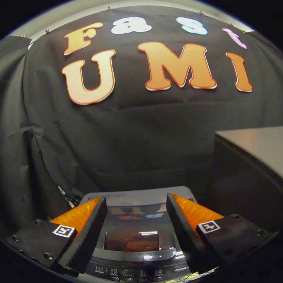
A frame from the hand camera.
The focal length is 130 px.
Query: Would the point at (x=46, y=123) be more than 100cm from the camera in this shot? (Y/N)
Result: N.
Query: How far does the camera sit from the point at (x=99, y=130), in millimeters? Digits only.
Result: 604
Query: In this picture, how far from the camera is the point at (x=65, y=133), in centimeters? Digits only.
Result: 62.3
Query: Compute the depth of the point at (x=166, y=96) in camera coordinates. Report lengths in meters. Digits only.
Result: 0.532
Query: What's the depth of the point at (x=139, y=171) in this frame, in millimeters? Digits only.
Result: 664
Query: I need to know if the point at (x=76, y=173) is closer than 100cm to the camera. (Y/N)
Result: Y.
